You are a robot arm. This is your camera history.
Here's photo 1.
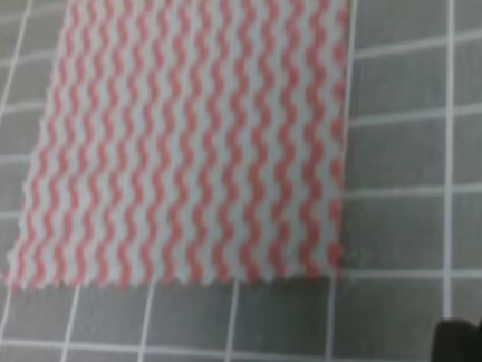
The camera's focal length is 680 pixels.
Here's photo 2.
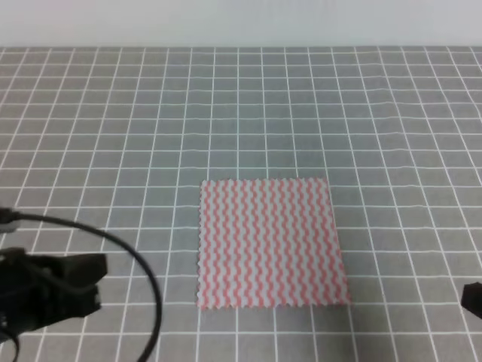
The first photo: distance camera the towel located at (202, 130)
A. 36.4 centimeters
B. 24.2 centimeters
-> A. 36.4 centimeters
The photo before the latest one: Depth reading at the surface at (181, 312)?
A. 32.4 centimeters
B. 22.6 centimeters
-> A. 32.4 centimeters
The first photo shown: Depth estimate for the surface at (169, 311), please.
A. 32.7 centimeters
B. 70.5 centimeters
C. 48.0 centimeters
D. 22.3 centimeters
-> A. 32.7 centimeters
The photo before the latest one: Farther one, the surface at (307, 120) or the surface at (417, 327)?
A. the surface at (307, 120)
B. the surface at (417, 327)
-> A. the surface at (307, 120)
